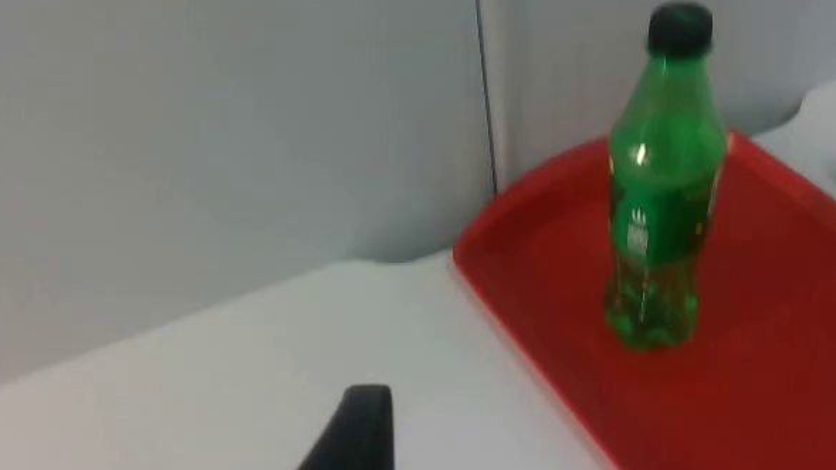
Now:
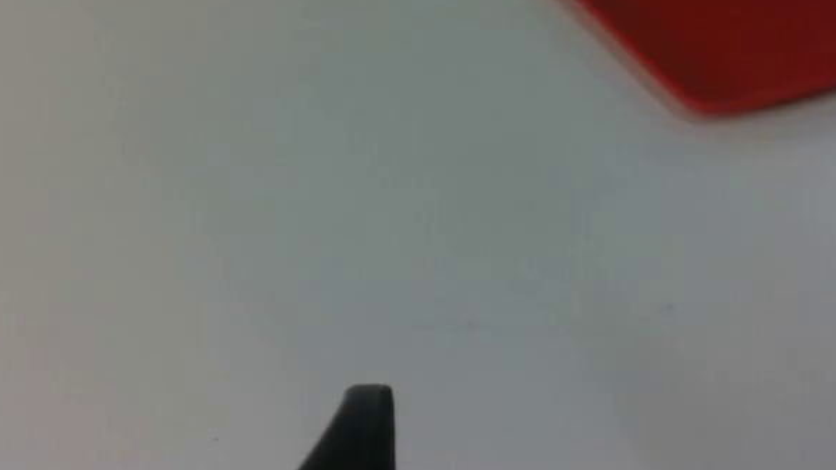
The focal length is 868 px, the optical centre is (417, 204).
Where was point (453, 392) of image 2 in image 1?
out of view
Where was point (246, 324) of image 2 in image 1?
out of view
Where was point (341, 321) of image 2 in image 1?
out of view
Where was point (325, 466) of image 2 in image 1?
on the gripper
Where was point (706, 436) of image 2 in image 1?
out of view
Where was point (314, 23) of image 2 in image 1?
out of view
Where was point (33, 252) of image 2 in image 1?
out of view
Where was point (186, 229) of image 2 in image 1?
out of view
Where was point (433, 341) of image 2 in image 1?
out of view
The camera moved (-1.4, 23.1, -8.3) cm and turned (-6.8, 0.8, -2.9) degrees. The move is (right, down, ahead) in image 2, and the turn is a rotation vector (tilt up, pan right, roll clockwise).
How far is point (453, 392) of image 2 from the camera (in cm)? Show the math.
Same point in image 1: out of view, so can't triangulate
Depth ≈ 43.0 cm
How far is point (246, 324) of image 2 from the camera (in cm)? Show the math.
Same point in image 1: out of view, so can't triangulate
Depth ≈ 46.6 cm
